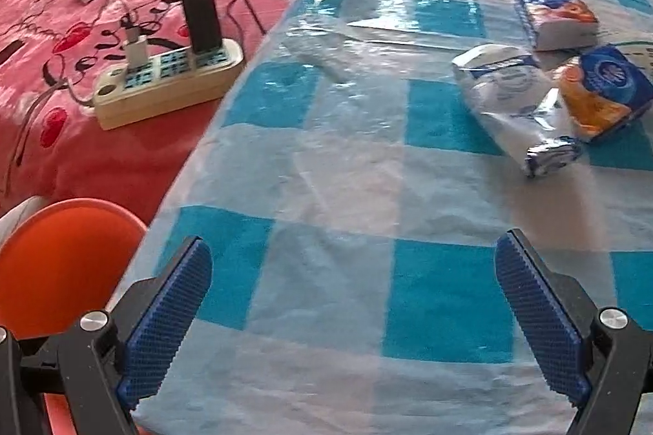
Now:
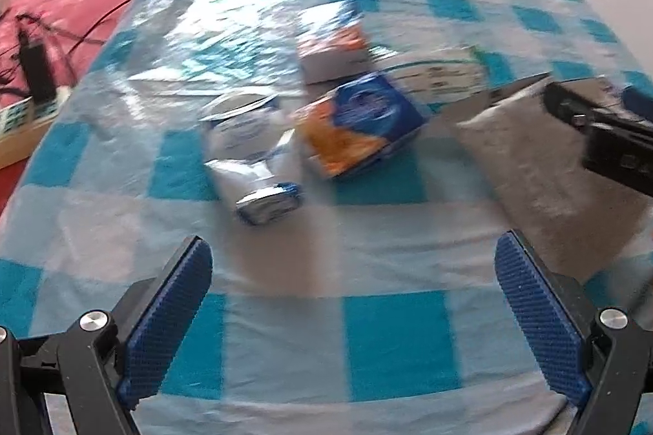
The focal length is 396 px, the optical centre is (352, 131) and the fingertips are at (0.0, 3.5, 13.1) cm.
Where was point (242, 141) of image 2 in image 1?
[513, 93]
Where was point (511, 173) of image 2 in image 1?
out of view
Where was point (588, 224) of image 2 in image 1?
out of view
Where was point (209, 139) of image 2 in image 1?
[476, 88]
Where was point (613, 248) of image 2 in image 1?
out of view
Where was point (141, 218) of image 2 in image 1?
[402, 166]
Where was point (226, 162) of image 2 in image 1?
[499, 113]
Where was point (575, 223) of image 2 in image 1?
out of view
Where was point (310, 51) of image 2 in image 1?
[546, 19]
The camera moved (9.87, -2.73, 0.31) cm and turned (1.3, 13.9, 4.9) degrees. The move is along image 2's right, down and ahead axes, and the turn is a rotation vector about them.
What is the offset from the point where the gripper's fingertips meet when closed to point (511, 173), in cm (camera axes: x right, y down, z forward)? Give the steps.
In image 1: out of view, so can't triangulate
Depth by eye ≈ 22.7 cm
Right of the camera ≈ 9.7 cm
Down from the camera ≈ 2.6 cm
Offset = (right, down, depth) − fingertips = (9.7, 2.6, 22.7) − (0.0, 3.5, 13.1) = (9.7, -0.9, 9.6) cm
Between the fingers? no
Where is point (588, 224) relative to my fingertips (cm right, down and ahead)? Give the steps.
In image 1: out of view, so can't triangulate
Depth by eye ≈ 20.3 cm
Right of the camera ≈ 14.2 cm
Down from the camera ≈ 5.6 cm
Offset = (right, down, depth) − fingertips = (14.2, 5.6, 20.3) − (0.0, 3.5, 13.1) = (14.2, 2.1, 7.2) cm
Between the fingers? no
